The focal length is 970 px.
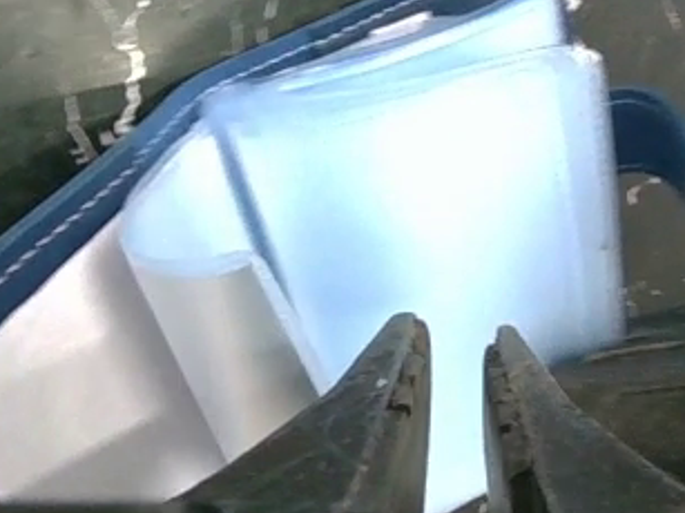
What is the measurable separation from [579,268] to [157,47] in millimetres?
80

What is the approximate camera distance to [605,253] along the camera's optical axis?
16.5 centimetres

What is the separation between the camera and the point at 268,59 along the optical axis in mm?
165

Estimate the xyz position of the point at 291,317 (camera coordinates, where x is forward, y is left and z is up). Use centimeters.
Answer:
(16.4, 0.8, -1.0)

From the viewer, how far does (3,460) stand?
6.42 inches

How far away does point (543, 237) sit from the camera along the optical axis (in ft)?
0.53

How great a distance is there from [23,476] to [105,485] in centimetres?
1.4

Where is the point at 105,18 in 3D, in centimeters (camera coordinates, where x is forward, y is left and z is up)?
(15.4, 3.6, 3.7)

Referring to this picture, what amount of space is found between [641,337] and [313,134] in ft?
0.23

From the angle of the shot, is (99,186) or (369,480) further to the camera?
(99,186)

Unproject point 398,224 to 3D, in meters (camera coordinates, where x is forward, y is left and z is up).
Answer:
(0.158, -0.010, 0.005)

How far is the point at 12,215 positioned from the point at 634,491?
0.11 metres

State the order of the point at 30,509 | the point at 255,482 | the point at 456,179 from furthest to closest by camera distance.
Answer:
the point at 456,179
the point at 255,482
the point at 30,509

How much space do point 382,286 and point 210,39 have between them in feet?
0.16

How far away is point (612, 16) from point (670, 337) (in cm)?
8.1

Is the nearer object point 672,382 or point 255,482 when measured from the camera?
point 255,482

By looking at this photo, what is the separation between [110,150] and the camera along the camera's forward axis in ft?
0.52

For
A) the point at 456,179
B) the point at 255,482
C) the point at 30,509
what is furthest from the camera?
the point at 456,179

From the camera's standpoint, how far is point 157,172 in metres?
0.15

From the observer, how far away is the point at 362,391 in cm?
11.1

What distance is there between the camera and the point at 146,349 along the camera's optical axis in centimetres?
16.8

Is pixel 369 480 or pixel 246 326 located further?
pixel 246 326

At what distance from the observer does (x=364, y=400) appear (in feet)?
0.35
